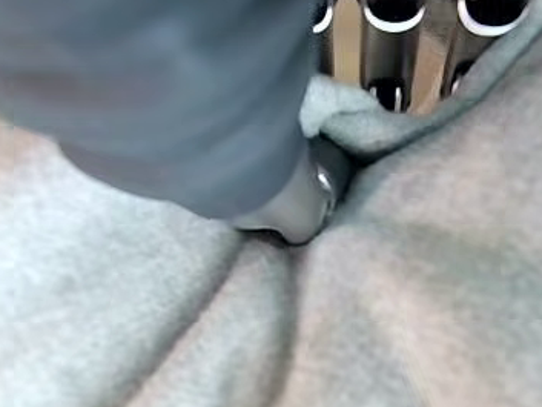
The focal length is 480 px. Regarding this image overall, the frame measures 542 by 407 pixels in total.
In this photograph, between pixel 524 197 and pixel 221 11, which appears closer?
pixel 221 11

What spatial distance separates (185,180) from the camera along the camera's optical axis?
69 mm

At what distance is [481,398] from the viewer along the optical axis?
67mm

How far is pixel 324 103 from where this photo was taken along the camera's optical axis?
0.300ft

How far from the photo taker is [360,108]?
9.5cm

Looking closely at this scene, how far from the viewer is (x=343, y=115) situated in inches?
3.68

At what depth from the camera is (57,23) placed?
0.150 feet

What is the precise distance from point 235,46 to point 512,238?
5.6 centimetres

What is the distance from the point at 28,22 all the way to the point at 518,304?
0.07 m

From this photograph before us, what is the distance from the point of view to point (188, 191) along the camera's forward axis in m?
0.07

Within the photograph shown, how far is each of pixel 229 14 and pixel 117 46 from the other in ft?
0.04

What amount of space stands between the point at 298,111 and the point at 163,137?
20 mm

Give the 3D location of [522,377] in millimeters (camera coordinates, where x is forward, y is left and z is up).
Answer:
(66, -35, -24)

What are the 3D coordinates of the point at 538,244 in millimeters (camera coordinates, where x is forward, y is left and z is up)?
(77, -43, -7)

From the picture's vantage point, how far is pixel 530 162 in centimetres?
8.1

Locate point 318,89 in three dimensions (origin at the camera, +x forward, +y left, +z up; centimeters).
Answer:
(9.1, -0.9, 2.1)

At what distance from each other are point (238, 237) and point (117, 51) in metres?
0.05

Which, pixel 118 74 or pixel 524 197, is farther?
pixel 524 197

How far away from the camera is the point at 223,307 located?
0.261ft
